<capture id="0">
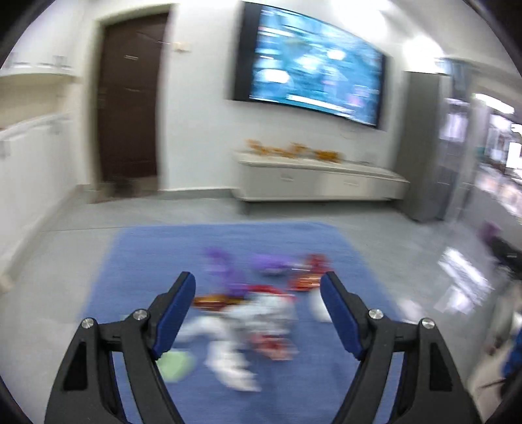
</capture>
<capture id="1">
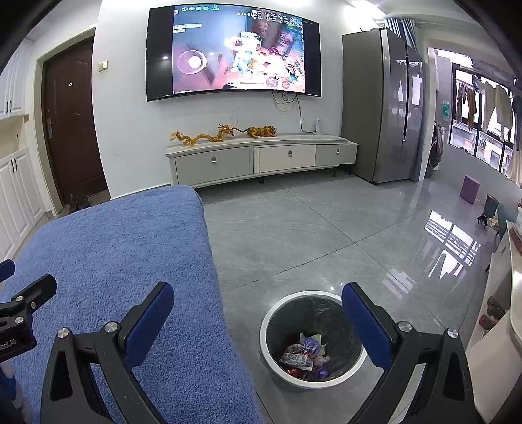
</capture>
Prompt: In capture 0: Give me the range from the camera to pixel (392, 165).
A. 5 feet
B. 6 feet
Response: B

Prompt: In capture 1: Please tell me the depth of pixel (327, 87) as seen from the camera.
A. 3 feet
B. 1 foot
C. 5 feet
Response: C

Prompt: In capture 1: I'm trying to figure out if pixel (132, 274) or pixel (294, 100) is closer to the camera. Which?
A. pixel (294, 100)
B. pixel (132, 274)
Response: B

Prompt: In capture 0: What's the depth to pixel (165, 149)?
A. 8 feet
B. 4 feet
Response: B

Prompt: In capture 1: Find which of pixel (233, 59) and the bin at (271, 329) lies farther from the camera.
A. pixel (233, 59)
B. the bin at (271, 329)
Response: A

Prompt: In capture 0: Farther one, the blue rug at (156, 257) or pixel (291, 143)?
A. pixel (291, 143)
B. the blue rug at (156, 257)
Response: A

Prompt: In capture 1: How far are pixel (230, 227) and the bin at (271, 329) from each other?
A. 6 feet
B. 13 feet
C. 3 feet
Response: C

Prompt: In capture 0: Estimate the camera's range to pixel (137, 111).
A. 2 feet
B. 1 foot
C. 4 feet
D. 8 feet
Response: C

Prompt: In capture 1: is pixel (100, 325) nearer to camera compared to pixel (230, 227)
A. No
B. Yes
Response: B

